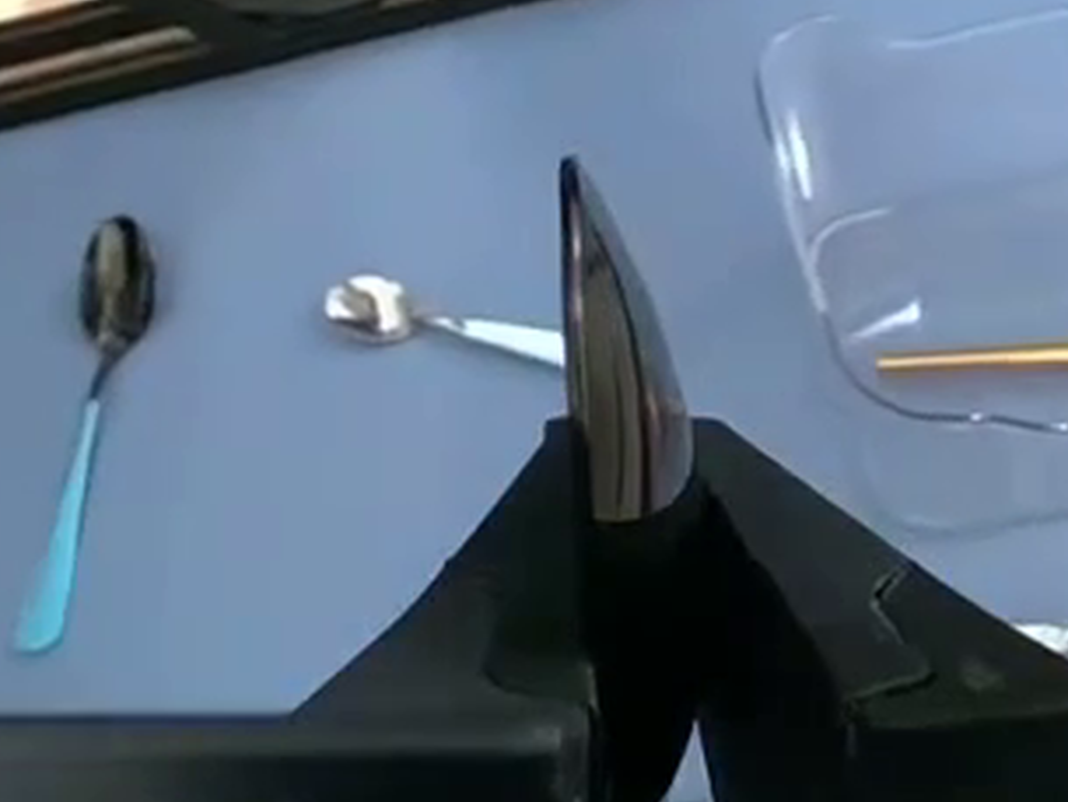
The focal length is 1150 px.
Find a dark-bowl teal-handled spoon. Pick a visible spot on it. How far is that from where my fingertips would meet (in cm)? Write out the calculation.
Where the fingertips would meet: pixel (663, 479), depth ≈ 10.9 cm
Dark-bowl teal-handled spoon: pixel (120, 260), depth ≈ 53.2 cm
Ahead = object depth − fingertip depth = 53.2 − 10.9 = 42.3 cm
Right of the fingertips ≈ -21.2 cm
Down from the fingertips ≈ -3.0 cm
Total distance = √(ahead² + right² + down²) = √(42.3² + (-21.2)² + (-3.0)²) = 47.4 cm
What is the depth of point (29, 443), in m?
0.514
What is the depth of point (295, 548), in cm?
45.5
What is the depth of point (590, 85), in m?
0.565
